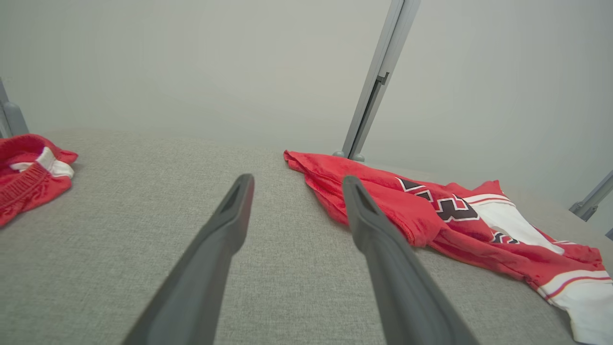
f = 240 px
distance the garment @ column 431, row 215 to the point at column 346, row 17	51.7 centimetres.
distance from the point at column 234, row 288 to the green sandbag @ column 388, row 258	Not in view.
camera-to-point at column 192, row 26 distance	55.8 centimetres.
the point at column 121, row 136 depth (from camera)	37.9 centimetres.
